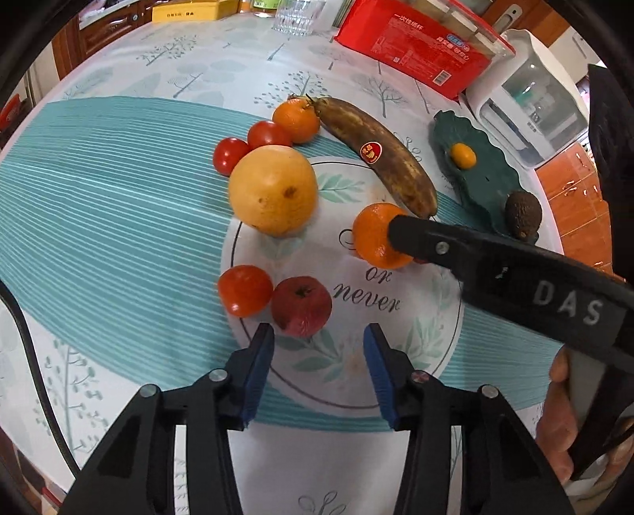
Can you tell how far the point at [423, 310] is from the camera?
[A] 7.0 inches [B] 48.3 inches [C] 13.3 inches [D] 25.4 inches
[A]
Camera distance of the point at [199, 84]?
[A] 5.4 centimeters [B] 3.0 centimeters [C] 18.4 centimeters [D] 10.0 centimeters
[C]
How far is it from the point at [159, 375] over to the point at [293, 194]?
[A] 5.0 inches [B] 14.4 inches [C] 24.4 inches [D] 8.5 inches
[A]
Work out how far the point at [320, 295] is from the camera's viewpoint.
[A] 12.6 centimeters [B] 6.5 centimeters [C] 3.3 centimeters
[A]
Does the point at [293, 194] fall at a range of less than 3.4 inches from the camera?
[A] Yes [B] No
[B]
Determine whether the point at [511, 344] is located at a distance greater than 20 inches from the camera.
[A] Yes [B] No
[B]
